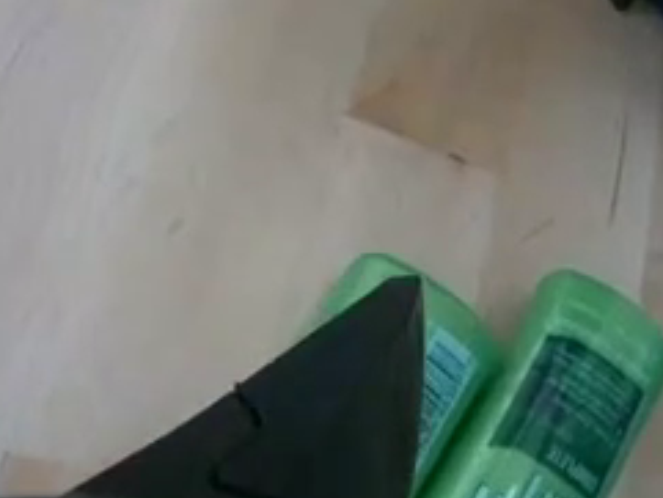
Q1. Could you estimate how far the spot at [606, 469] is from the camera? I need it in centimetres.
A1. It's roughly 18.5 centimetres from the lens.

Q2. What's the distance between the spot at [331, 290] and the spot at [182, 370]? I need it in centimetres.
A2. Somewhere around 3.6 centimetres.

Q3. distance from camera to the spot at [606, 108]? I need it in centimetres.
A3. Approximately 24.5 centimetres.

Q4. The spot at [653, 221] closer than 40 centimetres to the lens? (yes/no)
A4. yes

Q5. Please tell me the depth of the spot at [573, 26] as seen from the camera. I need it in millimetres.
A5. Approximately 250 millimetres.

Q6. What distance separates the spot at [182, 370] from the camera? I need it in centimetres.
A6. It's roughly 19.5 centimetres from the lens.

